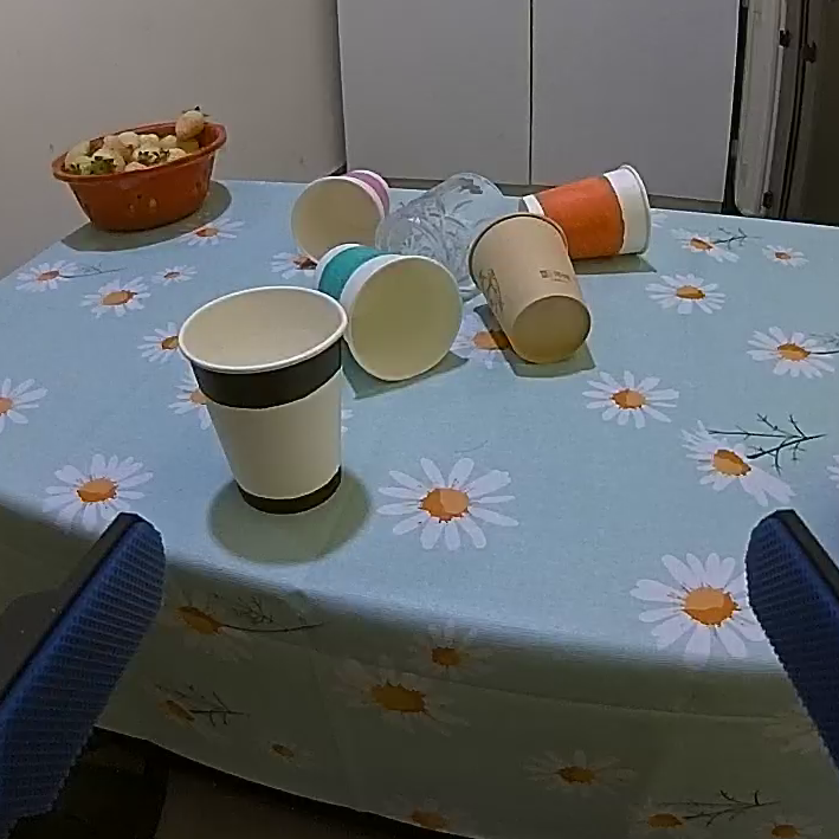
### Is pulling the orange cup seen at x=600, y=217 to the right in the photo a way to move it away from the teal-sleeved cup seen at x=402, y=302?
Yes.

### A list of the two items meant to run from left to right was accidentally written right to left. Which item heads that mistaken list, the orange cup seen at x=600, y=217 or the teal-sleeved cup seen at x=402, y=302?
The orange cup.

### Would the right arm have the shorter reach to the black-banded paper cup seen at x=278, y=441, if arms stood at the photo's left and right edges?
No.

